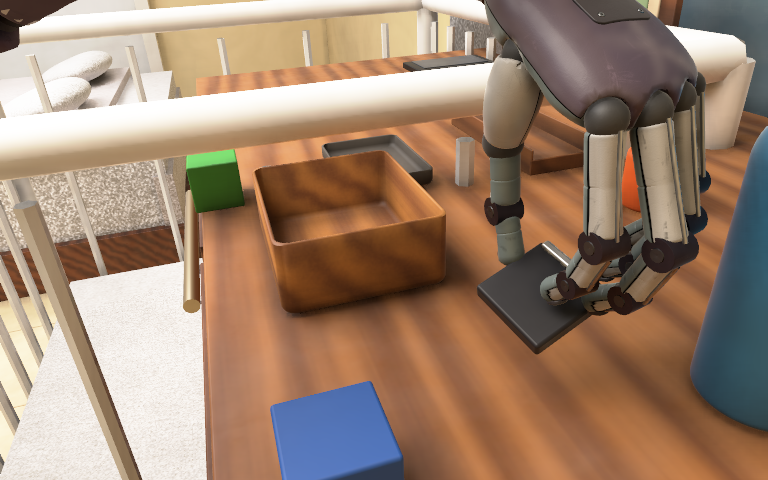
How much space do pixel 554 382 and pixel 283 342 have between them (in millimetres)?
178

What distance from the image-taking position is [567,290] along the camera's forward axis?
26.4cm

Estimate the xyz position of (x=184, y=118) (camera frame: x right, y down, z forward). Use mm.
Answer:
(-170, -104, 471)

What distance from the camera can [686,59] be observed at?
9.33 inches

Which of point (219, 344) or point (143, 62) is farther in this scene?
point (143, 62)

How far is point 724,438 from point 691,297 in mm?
135

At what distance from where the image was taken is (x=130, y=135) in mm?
461

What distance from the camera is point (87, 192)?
1.96 metres

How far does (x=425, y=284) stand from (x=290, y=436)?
20.6 cm

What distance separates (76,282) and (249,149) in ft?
3.18

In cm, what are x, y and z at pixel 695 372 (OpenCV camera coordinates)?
(17.9, 7.6, 31.7)

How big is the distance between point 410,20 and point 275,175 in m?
2.05

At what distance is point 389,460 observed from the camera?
0.747 ft

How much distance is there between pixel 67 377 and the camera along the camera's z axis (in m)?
1.12

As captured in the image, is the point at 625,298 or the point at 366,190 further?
the point at 366,190

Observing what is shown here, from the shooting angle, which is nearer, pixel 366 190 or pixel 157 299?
pixel 366 190

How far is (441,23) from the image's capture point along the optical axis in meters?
2.05

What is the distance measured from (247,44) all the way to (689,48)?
146.89 inches

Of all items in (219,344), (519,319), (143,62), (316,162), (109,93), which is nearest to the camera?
(519,319)

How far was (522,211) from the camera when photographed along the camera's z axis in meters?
0.31

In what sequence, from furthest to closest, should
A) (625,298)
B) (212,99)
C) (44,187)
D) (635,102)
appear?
(44,187) > (212,99) > (625,298) > (635,102)

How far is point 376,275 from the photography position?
0.41 metres

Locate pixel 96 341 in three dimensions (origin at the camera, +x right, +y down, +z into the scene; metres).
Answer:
(-0.636, 0.225, 1.221)
